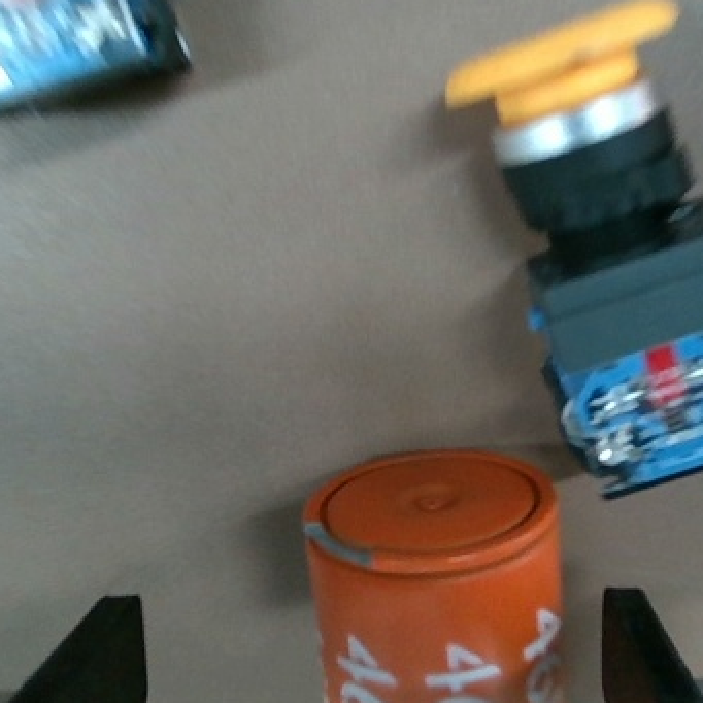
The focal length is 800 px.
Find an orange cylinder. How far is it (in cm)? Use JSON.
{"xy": [431, 547], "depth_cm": 12.5}
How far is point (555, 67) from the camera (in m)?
0.12
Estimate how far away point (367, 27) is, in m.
0.15
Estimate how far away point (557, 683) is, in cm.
13.6
